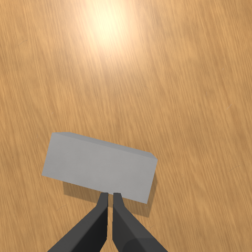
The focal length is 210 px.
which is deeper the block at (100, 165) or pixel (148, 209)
That's pixel (148, 209).
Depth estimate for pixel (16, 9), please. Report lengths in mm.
Around 295 mm.
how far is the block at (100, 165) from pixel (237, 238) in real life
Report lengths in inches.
roughly 8.3 in
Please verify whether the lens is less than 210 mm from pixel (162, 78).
No
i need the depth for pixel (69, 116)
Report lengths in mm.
It's roughly 292 mm from the lens.
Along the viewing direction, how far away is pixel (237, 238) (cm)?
Looks like 28.7 cm.
